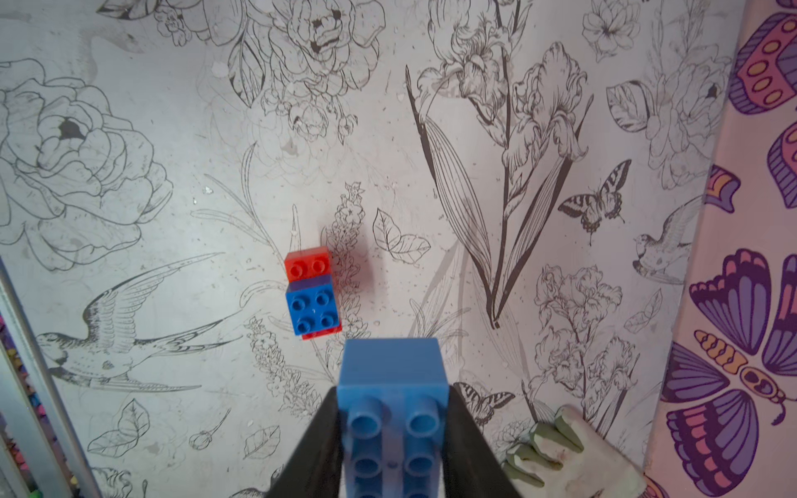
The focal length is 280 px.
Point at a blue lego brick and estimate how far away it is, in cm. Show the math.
Position in the image: (311, 294)
Opposite edges: (307, 279), (317, 331)
Size in the image = √((317 - 307)² + (331 - 279)²) = 53 px
Real size ≈ 3.6 cm
Distance = focal length × real size / size in the image = 280 × 3.6 / 53 = 19.0 cm
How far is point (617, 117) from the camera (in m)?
0.296
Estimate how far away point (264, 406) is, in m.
0.291
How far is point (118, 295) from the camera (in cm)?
23.9
